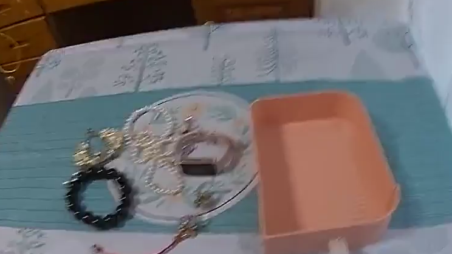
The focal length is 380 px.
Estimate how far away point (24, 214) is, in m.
0.424
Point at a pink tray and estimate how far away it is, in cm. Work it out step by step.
Pixel: (326, 184)
Edges: (258, 179), (388, 165)
Size in the image = √((388 - 258)² + (179 - 165)²) = 131 px
Actual size ≈ 14.2 cm
Distance from the camera = focal length · actual size / size in the image = 380 · 14.2 / 131 = 41.2 cm
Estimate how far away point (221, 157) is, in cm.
44.5
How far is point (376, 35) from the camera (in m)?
0.581
